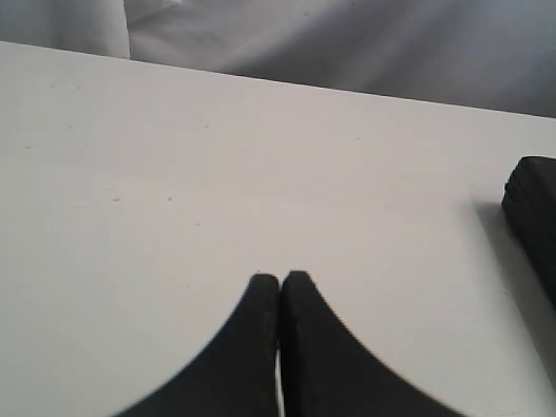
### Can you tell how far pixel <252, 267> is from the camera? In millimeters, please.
about 382mm

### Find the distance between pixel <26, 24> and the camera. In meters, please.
about 0.821m

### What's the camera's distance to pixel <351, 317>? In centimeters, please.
about 35.6cm

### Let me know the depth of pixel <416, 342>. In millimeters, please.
about 345mm

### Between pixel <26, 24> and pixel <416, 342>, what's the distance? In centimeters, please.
about 77.9cm

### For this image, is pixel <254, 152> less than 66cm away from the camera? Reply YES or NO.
YES

